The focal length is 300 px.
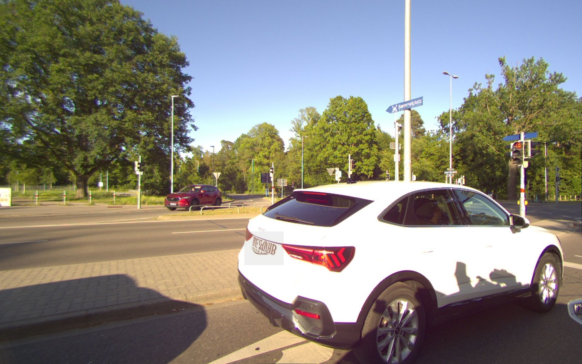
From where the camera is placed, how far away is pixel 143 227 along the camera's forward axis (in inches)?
381

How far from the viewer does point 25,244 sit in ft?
22.4

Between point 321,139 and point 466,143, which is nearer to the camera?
point 466,143

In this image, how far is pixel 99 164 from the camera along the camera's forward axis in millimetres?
33766

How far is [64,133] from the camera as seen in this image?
2859 centimetres

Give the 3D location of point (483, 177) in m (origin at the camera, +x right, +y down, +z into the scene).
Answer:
(33.25, -1.11, 52.32)

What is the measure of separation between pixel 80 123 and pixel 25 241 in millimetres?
21961

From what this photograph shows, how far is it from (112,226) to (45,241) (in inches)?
107

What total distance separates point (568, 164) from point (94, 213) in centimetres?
7730

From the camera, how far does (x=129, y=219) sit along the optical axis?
1164 cm

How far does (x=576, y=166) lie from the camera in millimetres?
57839

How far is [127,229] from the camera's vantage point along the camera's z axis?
9.10 m

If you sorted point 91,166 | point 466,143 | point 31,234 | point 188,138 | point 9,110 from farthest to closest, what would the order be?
point 466,143
point 188,138
point 91,166
point 9,110
point 31,234

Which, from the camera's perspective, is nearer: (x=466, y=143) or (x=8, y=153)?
(x=8, y=153)

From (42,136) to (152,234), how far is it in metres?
32.7

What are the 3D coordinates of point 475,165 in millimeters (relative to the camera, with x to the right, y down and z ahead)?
(38042, -3748, 62203)

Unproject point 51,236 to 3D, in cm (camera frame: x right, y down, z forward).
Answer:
(-624, 130, 772)

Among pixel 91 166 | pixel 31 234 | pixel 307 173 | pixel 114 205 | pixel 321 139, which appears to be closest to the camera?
pixel 31 234

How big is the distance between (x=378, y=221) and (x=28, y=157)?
36.5 metres

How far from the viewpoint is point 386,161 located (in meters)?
64.0

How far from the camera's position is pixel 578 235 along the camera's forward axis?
934cm

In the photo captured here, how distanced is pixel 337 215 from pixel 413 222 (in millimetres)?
783

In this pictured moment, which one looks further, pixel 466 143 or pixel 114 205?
pixel 466 143
